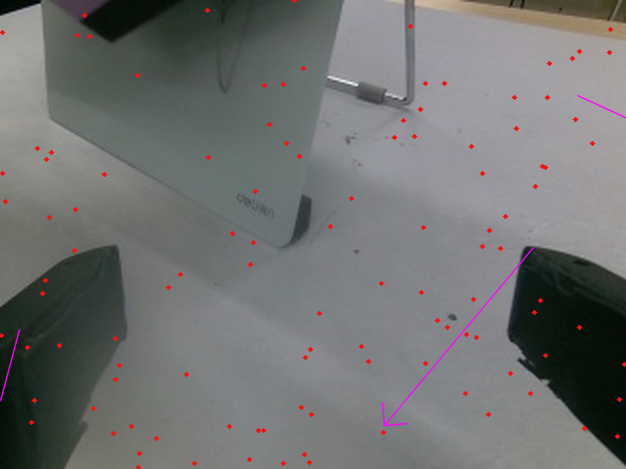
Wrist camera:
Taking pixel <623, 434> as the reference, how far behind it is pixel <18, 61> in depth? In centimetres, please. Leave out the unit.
28.7
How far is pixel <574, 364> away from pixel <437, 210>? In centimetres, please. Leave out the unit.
13.2
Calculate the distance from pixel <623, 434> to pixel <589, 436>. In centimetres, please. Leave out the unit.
7.0
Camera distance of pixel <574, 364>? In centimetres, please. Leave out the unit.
8.2
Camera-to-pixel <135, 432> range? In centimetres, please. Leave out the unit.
12.8
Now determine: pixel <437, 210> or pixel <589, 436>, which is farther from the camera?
pixel <437, 210>
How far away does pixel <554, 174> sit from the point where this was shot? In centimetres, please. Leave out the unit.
22.8
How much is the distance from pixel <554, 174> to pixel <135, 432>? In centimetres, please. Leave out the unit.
22.5
